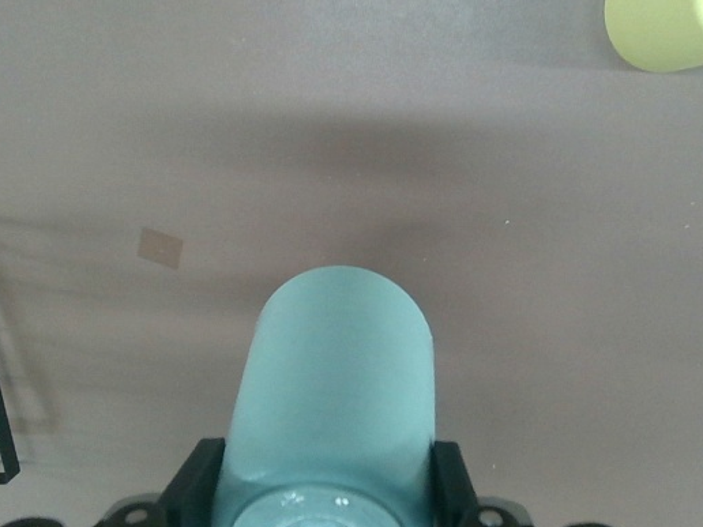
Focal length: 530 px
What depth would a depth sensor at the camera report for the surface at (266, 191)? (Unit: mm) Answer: 351mm
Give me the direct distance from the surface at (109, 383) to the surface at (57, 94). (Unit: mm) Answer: 216mm
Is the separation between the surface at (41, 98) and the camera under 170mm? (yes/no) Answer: no
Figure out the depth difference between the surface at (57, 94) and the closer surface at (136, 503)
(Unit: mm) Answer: 223mm
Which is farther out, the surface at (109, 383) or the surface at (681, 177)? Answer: the surface at (109, 383)
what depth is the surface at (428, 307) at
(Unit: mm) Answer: 370mm
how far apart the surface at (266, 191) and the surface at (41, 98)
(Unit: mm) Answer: 154mm
